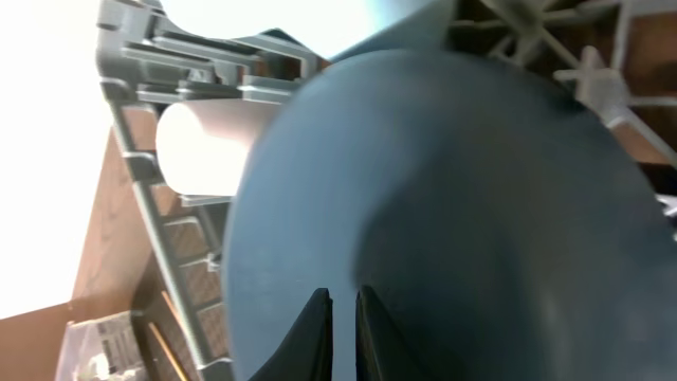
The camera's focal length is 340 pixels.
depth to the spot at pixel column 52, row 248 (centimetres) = 81.5
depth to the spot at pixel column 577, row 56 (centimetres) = 14.8
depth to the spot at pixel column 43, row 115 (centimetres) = 55.0
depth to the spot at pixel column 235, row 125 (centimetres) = 20.6
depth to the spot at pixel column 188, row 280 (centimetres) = 25.9
